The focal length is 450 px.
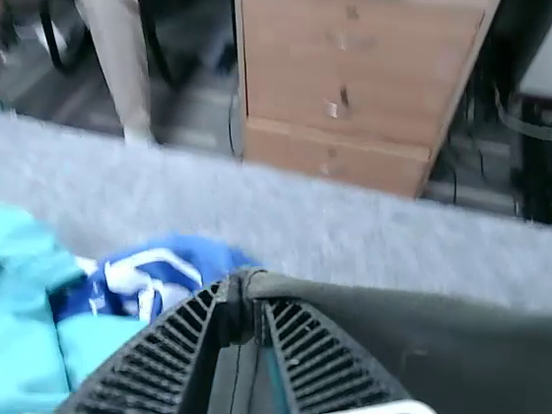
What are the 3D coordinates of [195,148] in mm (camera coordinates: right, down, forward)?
(-251, -183, 1389)

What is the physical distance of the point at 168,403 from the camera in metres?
0.082

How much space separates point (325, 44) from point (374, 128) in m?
0.225

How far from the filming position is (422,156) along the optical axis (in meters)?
1.023

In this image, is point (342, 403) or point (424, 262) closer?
point (342, 403)

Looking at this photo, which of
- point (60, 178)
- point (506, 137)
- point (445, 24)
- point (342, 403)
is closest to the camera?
point (342, 403)

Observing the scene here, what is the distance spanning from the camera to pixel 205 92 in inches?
61.85

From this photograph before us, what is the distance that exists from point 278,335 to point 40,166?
411 mm

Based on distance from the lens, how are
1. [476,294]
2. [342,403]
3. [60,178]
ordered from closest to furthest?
1. [342,403]
2. [476,294]
3. [60,178]

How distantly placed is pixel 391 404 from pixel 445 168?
1.291m

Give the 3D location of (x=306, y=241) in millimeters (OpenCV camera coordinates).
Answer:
(24, 28, 358)

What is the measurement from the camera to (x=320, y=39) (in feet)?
2.837

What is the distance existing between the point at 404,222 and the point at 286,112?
700 millimetres

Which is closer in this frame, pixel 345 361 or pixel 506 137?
pixel 345 361

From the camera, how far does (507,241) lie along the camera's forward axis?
0.346m

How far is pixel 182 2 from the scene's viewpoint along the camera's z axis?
6.496 feet

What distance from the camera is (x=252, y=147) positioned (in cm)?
110.5

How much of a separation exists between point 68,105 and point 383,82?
116.6cm

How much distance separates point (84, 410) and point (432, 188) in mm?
1247

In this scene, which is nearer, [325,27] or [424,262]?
[424,262]

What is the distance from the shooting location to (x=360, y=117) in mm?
986

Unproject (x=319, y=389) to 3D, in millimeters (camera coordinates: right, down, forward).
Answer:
(8, 35, 85)

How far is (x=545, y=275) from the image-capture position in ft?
1.068
